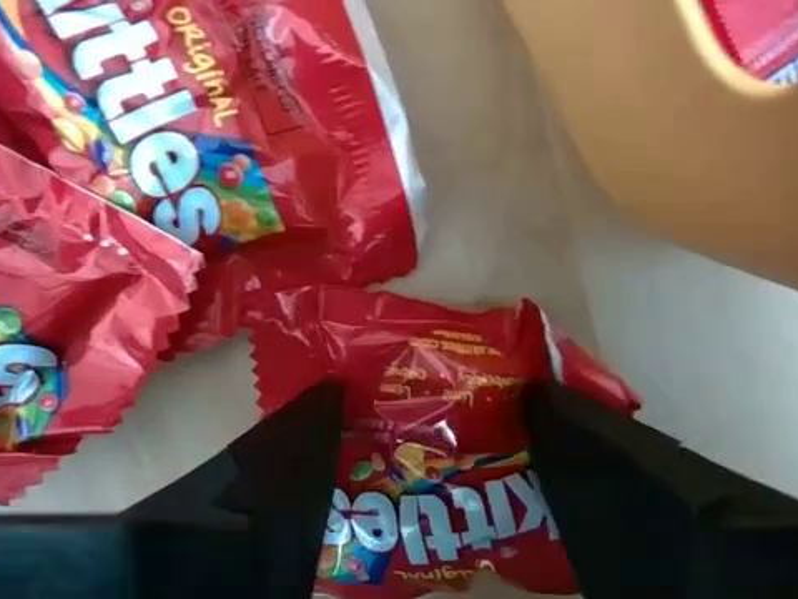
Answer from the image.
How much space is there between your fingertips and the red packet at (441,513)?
The red packet at (441,513) is 2.4 cm away.
